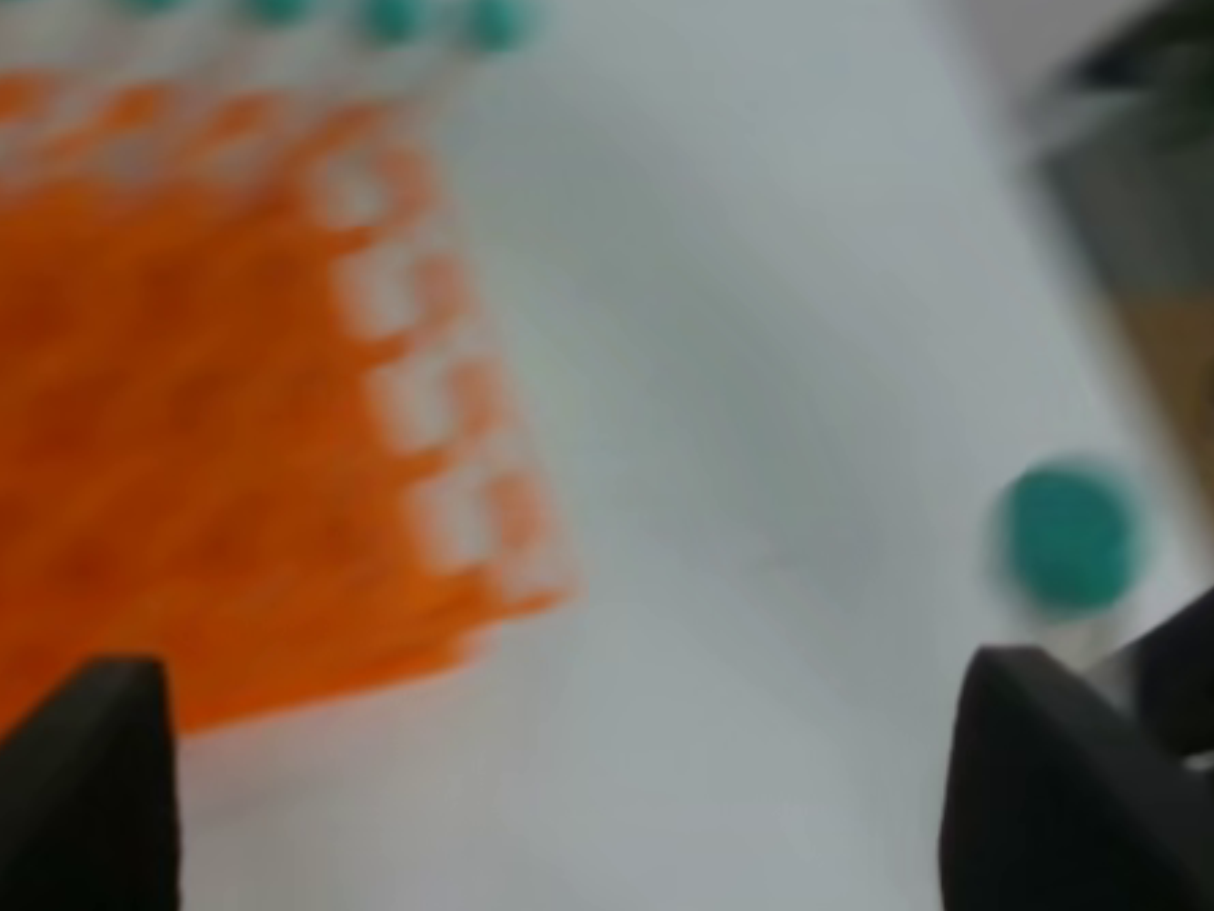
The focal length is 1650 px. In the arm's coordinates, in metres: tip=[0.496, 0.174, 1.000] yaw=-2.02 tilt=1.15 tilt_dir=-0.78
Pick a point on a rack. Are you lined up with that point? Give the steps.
Rack: pixel (42, 413)
Where the gripper would land, going straight down: below the picture
Offset right in the picture ≈ 0.033 m
Offset up in the picture ≈ 0.188 m
Picture right, in the arm's axes = (cos(yaw), sin(yaw)) = (cos(-2.02), sin(-2.02)) = (-0.434, -0.901)
Picture up, in the arm's axes = (-sin(yaw), cos(yaw)) = (0.901, -0.434)
Move = offset right · picture right + offset up · picture up = 0.033 · (-0.434, -0.901) + 0.188 · (0.901, -0.434) = (0.155, -0.111) m
New position = tip + move = (0.496, 0.174) + (0.155, -0.111) = (0.651, 0.063) m
Length of the move = √(0.155² + (-0.111)²) = 0.191 m
Lined up (within 0.02 m)? 0.191 ≥ 0.02, so no
